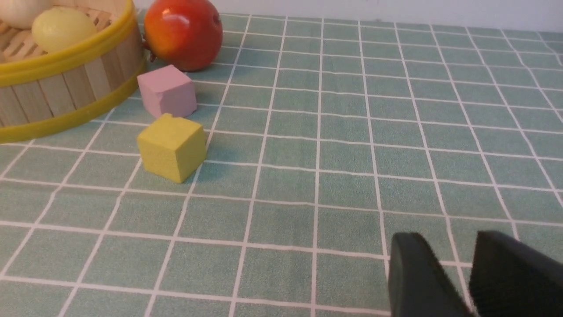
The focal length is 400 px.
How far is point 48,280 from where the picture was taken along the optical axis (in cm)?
24.7

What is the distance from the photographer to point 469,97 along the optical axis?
418mm

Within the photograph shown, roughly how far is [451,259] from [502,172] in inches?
4.35

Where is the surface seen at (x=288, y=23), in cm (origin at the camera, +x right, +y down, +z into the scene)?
(-0.2, -18.9, 52.9)

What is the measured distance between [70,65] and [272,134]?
173 millimetres

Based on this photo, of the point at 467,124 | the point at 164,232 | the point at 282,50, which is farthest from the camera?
the point at 282,50

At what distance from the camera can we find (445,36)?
52.0cm

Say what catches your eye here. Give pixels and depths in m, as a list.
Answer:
- shiny red-orange fruit (183, 33): 0.382 m
- yellow foam-like cube (172, 148): 0.288 m
- pink cube (166, 90): 0.343 m

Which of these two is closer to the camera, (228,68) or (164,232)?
(164,232)

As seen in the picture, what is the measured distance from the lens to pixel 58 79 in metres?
0.324

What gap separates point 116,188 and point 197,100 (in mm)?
128

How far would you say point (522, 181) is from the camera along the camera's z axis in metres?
0.330

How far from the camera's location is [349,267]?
0.862ft

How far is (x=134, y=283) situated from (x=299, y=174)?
0.475 feet

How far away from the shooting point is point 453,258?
0.271 m

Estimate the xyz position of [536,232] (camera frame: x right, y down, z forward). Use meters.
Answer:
(0.179, 0.048, 0.291)

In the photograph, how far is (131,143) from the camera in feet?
1.124

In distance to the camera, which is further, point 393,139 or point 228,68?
point 228,68
